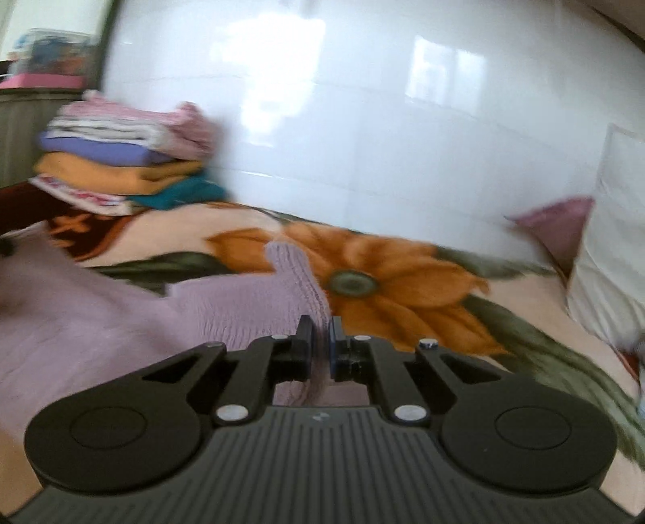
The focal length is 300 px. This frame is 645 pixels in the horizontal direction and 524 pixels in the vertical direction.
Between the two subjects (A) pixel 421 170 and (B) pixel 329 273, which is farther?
(A) pixel 421 170

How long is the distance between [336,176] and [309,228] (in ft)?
0.673

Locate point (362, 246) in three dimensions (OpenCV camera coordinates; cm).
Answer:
(7.3, -1.1, 55.4)

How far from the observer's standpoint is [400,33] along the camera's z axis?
566 mm

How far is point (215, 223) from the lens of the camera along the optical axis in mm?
560

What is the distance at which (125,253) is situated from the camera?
1.412ft

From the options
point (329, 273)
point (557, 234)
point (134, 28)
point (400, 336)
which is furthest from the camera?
point (134, 28)

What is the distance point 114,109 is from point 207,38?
1.019 feet

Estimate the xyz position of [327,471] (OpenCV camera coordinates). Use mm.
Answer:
(1, 36, 41)

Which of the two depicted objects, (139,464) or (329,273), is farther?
(329,273)

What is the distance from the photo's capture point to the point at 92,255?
0.400 metres

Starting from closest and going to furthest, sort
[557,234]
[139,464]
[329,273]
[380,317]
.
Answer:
[139,464], [380,317], [329,273], [557,234]

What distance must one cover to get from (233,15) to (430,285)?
804mm

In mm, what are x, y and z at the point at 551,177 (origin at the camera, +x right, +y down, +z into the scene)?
(628, -205, 633)

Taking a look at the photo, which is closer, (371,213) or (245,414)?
(245,414)

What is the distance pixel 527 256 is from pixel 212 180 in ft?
2.996

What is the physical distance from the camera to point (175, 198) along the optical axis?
1.888 feet

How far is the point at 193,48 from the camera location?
63.2 cm

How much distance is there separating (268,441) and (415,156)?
72.6cm

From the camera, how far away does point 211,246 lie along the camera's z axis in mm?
499

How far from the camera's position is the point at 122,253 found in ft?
1.403

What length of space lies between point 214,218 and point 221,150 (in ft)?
0.871

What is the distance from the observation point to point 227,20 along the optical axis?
23.36 inches
